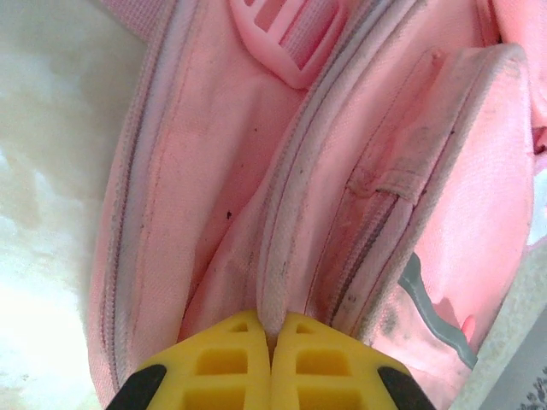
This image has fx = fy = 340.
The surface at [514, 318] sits 55.2 cm from the camera.
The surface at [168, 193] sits 11.2 cm from the camera.
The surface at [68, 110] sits 11.8 cm from the camera.
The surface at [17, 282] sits 12.7 cm from the camera.
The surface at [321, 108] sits 9.2 cm from the camera.
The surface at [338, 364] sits 7.1 cm from the camera.
